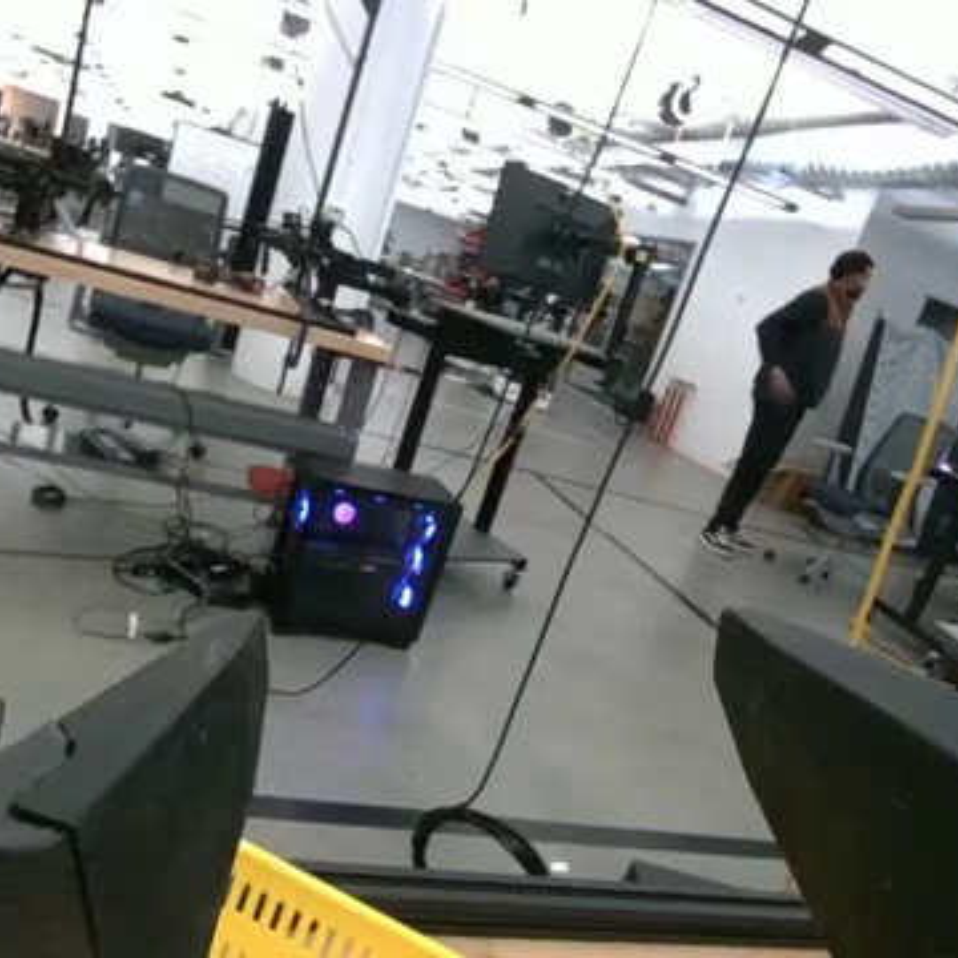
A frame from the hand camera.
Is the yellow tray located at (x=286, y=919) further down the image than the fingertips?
Yes.
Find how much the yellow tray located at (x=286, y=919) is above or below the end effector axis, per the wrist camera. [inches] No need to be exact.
Estimate: 8 inches down.
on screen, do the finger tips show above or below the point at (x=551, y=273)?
The finger tips appear below the point at (x=551, y=273) in the frame.
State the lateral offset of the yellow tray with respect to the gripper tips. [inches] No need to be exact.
Should be 2 inches to the left.
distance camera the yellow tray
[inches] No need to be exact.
12 inches.
